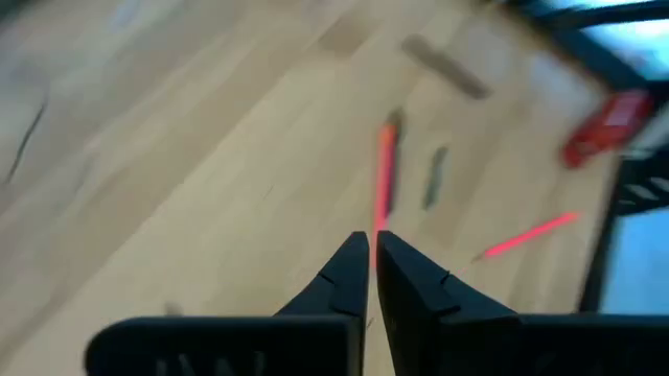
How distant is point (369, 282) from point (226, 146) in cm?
30.7

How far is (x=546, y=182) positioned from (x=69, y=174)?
0.573 metres

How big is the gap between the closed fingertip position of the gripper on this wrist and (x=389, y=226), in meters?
0.285

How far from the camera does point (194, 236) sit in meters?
0.329

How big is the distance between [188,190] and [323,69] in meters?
0.222

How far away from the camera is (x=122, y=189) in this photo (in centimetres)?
32.3

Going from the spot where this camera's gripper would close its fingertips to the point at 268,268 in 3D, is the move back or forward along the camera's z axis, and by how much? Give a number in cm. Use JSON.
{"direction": "forward", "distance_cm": 22.9}

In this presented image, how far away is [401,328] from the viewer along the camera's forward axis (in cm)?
7.3

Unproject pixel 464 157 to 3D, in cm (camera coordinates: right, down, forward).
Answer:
(17.0, -4.6, 45.1)

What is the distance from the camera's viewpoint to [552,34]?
568mm

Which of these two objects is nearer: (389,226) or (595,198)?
(389,226)

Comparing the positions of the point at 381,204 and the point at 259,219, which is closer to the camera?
the point at 259,219

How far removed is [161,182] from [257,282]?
0.453 ft

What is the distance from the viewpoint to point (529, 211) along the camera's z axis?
17.88 inches

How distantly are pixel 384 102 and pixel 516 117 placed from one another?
0.707 feet

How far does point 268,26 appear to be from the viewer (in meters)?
0.426

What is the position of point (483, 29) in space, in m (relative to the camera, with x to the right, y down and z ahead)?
(0.235, -0.261, 0.541)

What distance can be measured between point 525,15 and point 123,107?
619 millimetres

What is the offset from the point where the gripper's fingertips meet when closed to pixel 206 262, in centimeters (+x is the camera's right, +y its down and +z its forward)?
(-13.6, 4.9, 21.5)

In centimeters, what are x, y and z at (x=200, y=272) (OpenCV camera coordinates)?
(-13.1, 7.7, 32.1)

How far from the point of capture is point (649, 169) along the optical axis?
63.6 cm

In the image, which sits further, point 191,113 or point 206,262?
point 191,113

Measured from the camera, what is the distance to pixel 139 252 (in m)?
0.311

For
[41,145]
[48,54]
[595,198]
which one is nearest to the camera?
[41,145]

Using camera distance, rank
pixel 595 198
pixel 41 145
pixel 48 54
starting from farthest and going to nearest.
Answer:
pixel 595 198, pixel 48 54, pixel 41 145

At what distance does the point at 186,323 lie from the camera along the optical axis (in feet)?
0.117

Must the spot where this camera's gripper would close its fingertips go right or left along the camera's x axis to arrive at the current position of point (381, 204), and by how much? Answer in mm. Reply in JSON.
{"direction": "right", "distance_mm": 40}
